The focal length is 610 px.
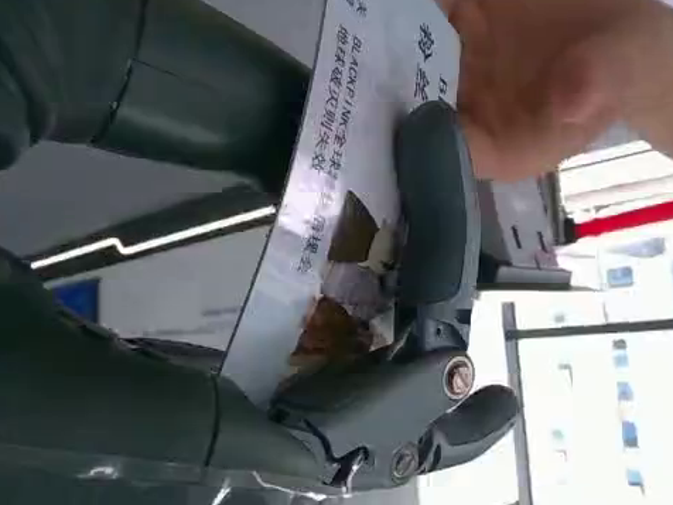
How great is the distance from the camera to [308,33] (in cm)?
226.0

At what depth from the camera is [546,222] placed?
1.308 m

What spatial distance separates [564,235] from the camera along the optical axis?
150.7cm

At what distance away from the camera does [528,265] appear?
1.174 meters
